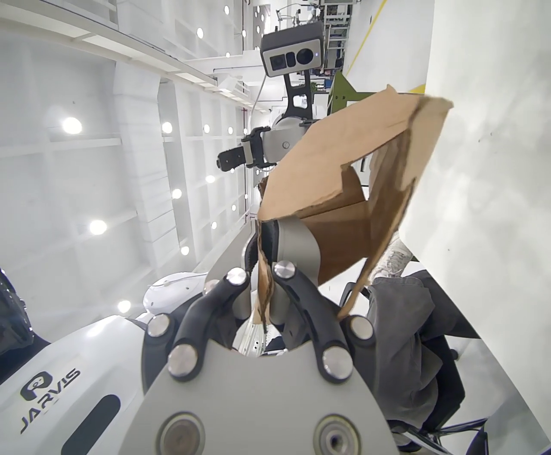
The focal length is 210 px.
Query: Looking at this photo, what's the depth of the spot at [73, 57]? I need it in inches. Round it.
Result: Roughly 113 inches from the viewpoint.
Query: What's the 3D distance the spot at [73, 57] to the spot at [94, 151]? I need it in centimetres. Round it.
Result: It comes to 144 centimetres.
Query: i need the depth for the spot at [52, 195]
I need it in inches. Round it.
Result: It's about 112 inches away.
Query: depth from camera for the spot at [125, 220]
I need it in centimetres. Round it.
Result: 380 centimetres.
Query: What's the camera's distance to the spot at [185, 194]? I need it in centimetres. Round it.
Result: 466 centimetres, roughly.
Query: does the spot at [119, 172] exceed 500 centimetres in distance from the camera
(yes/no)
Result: No.
